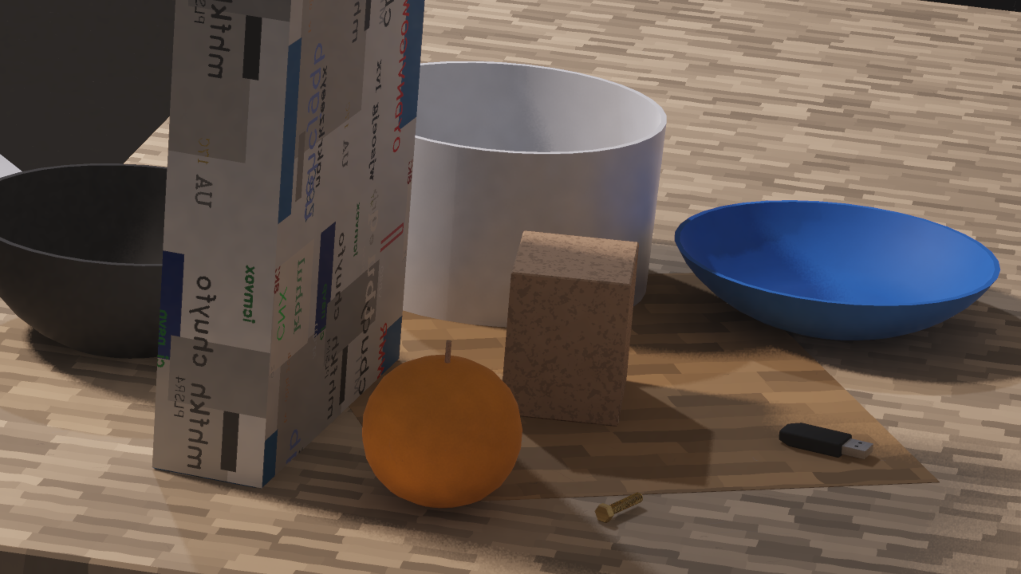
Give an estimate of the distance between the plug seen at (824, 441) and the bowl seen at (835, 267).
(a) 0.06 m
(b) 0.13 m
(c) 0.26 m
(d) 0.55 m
(c)
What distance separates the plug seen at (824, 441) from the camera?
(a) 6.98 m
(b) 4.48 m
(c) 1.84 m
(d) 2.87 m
(c)
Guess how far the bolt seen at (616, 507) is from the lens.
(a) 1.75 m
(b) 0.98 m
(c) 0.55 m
(a)
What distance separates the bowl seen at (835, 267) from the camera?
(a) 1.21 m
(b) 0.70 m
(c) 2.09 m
(c)
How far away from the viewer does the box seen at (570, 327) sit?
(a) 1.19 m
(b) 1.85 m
(b)
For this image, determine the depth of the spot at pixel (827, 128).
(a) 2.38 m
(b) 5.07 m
(a)
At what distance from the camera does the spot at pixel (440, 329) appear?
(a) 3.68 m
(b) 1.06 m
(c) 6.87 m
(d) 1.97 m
(d)
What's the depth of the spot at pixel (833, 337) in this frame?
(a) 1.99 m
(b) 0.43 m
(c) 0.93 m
(a)
